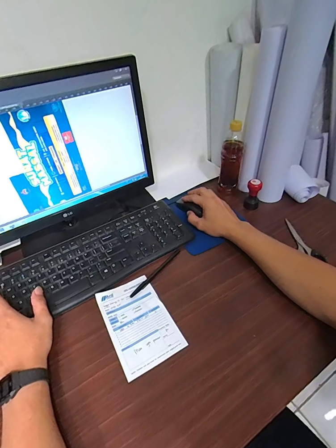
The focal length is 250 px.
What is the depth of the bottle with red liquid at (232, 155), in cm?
65.9
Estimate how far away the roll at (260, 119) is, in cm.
58.9
